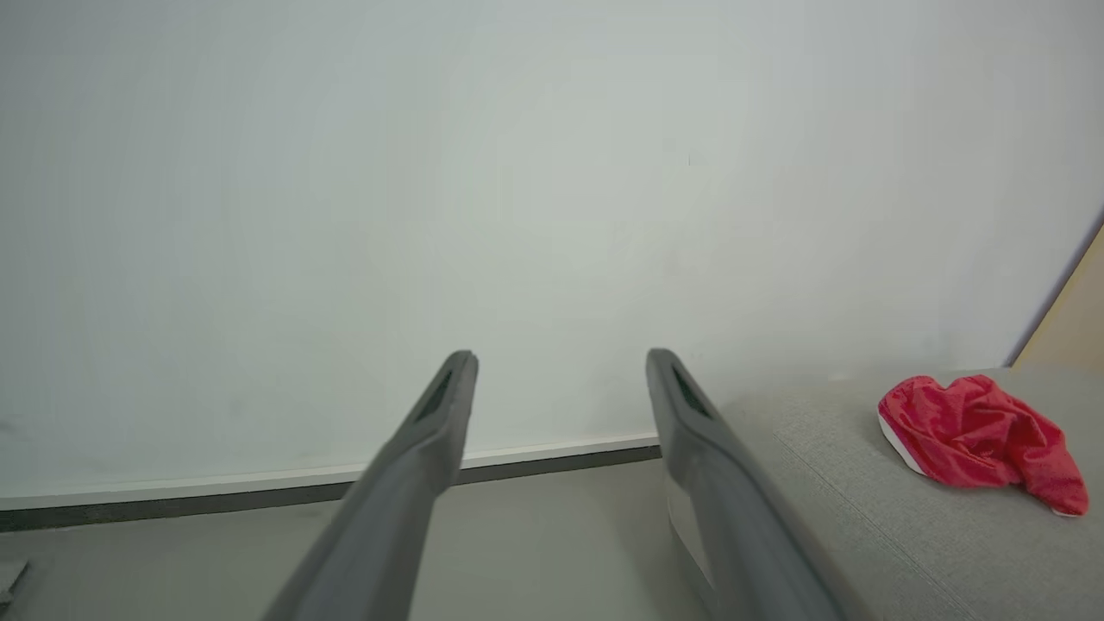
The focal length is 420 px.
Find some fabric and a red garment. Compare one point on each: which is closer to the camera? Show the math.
Fabric: pixel (949, 553), depth ~ 35.8 cm
Red garment: pixel (983, 442), depth ~ 39.5 cm
Comparison: 35.8 < 39.5
Closer: fabric
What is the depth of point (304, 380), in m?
0.591
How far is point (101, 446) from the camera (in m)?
0.540
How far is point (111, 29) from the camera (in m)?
0.369
